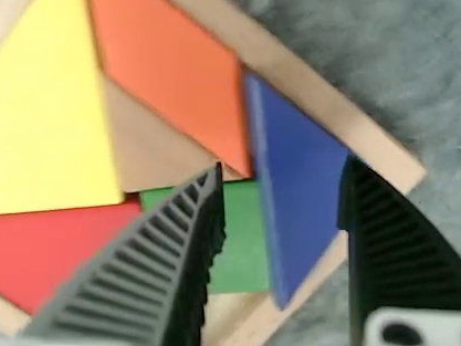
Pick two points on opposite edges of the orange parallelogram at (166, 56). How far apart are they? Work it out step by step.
True size ≈ 2.6 cm
Endpoints: (136, 96), (194, 21)
Size in the image = √((194 − 136)² + (96 − 21)²) = 95 px
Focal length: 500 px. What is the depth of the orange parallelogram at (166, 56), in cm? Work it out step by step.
Depth = focal length × true size / size in the image = 500 × 2.6 / 95 = 13.7 cm
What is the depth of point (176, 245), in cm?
9.7
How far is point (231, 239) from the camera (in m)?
0.147
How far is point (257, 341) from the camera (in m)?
0.157
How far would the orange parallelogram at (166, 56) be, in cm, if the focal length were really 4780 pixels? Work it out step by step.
Depth = focal length × true size / size in the image = 4780 × 2.6 / 95 = 130.8 cm
